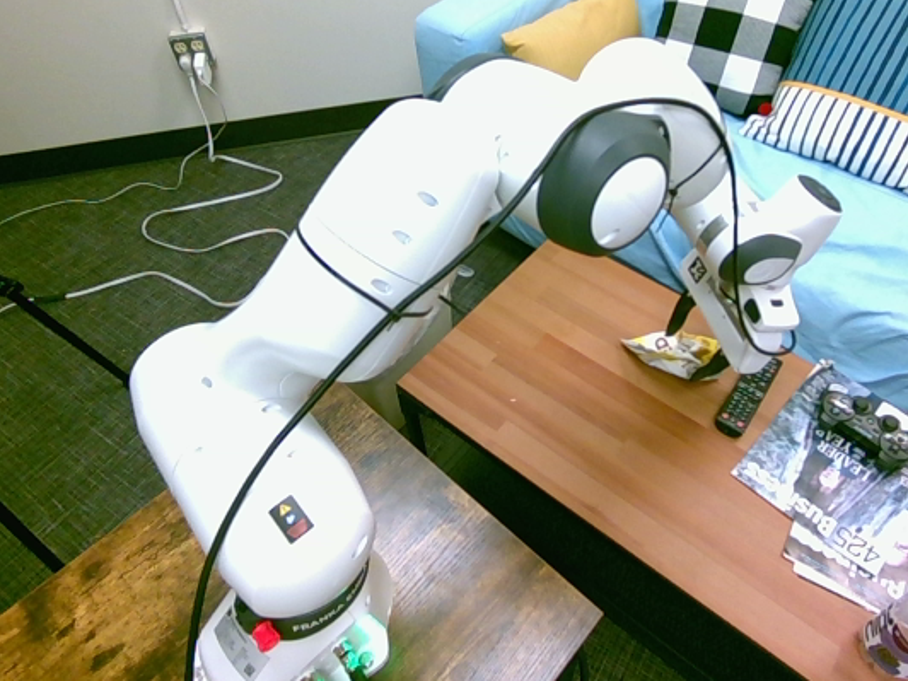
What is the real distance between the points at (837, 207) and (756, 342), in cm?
19.6
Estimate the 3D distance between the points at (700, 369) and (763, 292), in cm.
17.3
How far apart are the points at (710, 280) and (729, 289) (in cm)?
7.4
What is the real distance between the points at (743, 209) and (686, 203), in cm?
21.1
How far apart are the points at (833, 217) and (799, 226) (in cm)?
4.8
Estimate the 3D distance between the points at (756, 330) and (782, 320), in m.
0.036
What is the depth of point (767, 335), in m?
0.863
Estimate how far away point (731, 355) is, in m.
0.909
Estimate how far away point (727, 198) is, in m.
0.787
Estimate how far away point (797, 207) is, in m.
0.774
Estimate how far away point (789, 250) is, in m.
0.770
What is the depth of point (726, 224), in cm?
77.2
